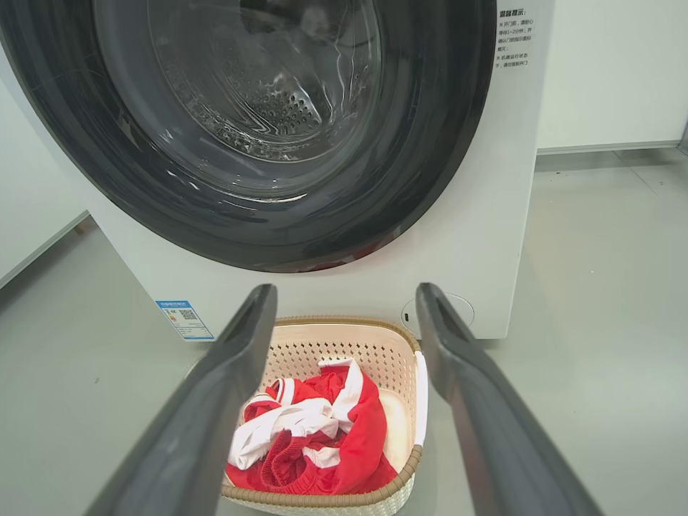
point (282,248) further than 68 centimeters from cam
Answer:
no
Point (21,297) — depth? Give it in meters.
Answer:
About 1.146 meters from the camera.
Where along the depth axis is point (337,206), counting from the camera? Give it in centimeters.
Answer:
45.9 centimeters.
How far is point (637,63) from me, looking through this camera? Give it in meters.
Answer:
Looks like 0.848 meters.
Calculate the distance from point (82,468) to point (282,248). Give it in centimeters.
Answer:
It comes to 51.9 centimeters.
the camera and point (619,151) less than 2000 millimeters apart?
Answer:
yes
